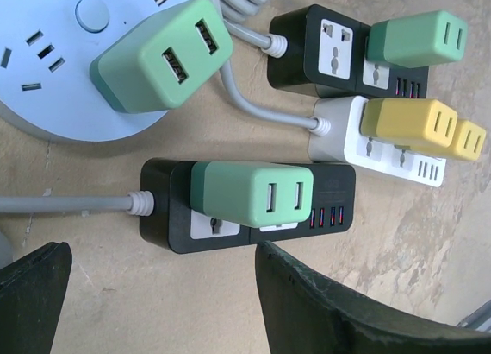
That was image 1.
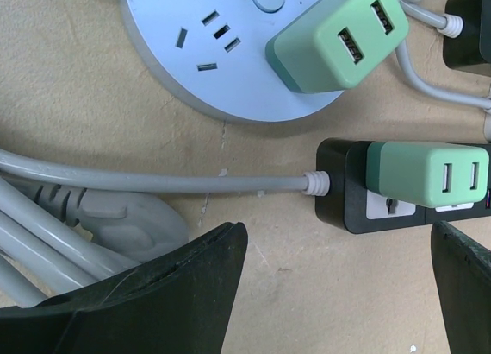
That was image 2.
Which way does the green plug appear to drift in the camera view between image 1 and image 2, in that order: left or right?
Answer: right
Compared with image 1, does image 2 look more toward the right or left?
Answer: left
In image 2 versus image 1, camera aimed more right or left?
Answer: left
